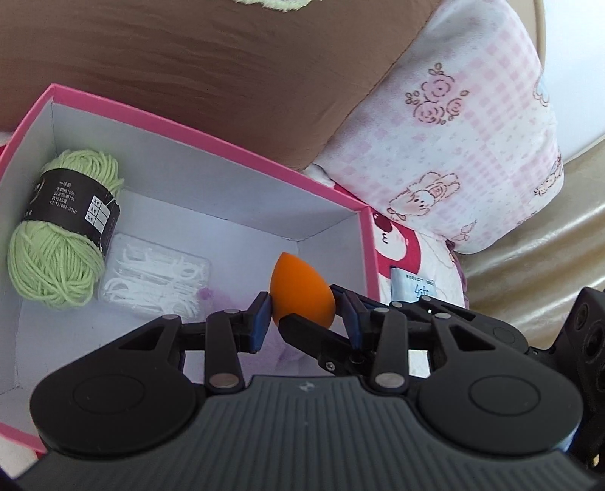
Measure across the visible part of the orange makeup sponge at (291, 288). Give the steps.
Actual size ≈ 3.4 cm
Opposite edges: (270, 287), (331, 291)
Size in the image = √((331 - 270)² + (291 - 287)²) = 61 px
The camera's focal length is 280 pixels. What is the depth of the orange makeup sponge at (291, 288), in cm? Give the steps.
Depth = focal length · actual size / size in the image = 280 · 3.4 / 61 = 15.6 cm
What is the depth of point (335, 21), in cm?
18.0
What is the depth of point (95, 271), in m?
0.147
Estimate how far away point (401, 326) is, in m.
0.089
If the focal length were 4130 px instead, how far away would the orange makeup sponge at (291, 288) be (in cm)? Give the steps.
Depth = focal length · actual size / size in the image = 4130 · 3.4 / 61 = 230.2 cm
